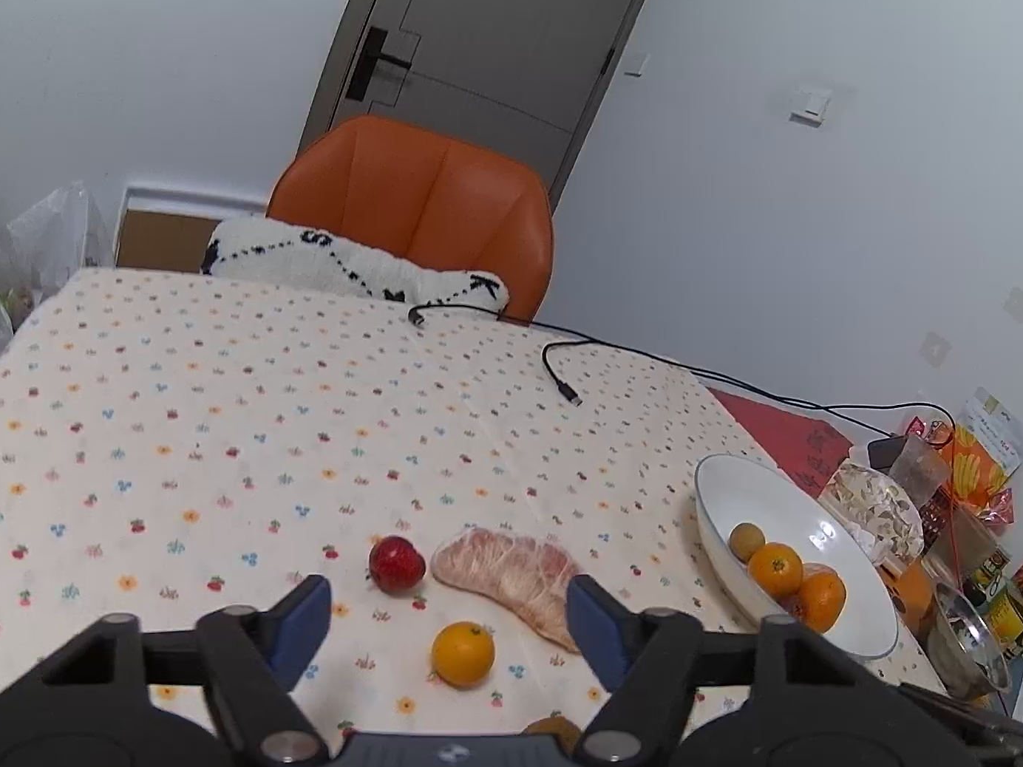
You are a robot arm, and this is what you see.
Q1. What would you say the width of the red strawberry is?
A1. 0.025 meters wide.

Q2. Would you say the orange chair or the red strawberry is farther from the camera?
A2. The more distant is the orange chair.

